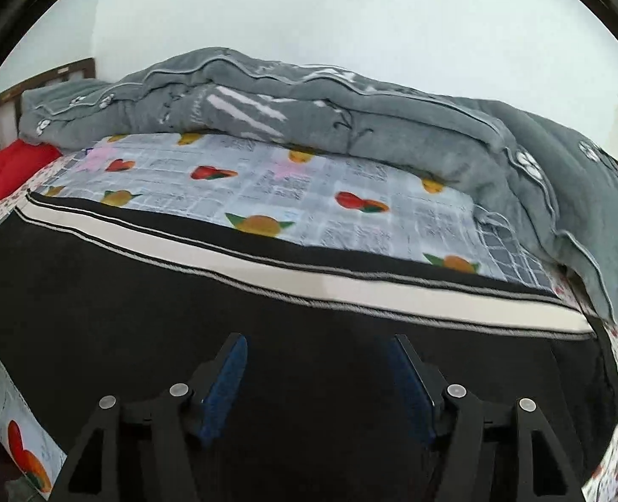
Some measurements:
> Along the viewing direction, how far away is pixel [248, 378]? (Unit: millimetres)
143mm
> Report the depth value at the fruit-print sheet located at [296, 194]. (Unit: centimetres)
37.5cm
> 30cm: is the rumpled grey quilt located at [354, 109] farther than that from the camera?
yes
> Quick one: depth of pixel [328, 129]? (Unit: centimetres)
41.5cm
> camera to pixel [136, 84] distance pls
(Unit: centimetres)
48.1cm
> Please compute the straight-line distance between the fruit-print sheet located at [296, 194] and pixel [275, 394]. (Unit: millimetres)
290mm
